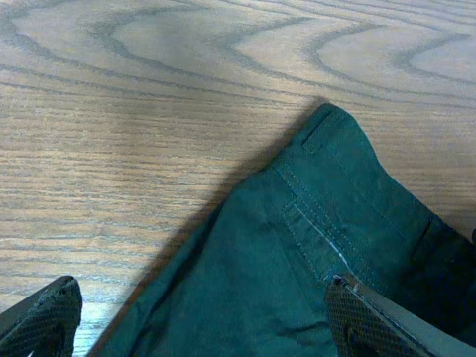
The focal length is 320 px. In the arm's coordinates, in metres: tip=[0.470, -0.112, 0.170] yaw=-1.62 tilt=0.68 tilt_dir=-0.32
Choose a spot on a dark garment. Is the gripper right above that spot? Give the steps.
Dark garment: pixel (317, 219)
Going straight down, the gripper lands at: (158, 261)
Offset right in the image ≈ 0.138 m
Offset up in the image ≈ 0.036 m
Image right, in the arm's axes = (cos(yaw), sin(yaw)) = (cos(-1.62), sin(-1.62)) = (-0.049, -0.999)
Image up, in the arm's axes = (-sin(yaw), cos(yaw)) = (0.999, -0.049)
Move = offset right × image right + offset up × image up = 0.138 × (-0.049, -0.999) + 0.036 × (0.999, -0.049) = (0.029, -0.140) m
Target = tip + move = (0.470, -0.112) + (0.029, -0.140) = (0.499, -0.252) m
Distance to move = √(0.029² + (-0.140)²) = 0.143 m
Lined up (within 0.02 m)? 0.143 ≥ 0.02, so no
